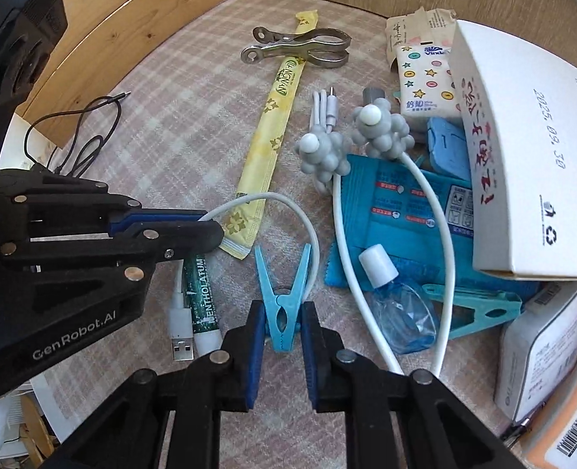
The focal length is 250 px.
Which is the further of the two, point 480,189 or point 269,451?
point 269,451

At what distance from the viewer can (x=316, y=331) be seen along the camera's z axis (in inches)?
3.80

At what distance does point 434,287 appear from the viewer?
0.337 feet

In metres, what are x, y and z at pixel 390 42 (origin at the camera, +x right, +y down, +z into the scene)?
(0.088, -0.166, 0.159)

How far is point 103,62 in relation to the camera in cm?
19.9

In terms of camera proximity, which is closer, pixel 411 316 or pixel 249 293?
pixel 411 316

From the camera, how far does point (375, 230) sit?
118mm

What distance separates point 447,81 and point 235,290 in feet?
0.569

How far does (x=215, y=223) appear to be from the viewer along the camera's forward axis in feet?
0.453

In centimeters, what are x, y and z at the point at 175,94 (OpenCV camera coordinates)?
(-10.5, -13.3, 19.6)

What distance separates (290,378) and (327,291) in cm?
5.1

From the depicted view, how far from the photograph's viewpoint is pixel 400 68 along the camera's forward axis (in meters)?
0.125

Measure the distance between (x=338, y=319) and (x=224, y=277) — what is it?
67 mm

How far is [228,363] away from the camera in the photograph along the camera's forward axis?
2.94 inches

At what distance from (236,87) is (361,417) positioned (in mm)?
221

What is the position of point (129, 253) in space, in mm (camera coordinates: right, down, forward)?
(-63, 7, 87)

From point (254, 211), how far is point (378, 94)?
11.0 cm

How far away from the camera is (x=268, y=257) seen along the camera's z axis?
5.46 inches

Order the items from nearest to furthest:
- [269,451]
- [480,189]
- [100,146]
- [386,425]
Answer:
[386,425] → [480,189] → [269,451] → [100,146]

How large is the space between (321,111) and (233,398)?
0.521 ft

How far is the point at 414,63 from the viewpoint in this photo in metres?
0.119

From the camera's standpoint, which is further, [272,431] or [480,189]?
[272,431]

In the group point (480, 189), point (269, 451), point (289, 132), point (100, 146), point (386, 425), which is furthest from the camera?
point (100, 146)
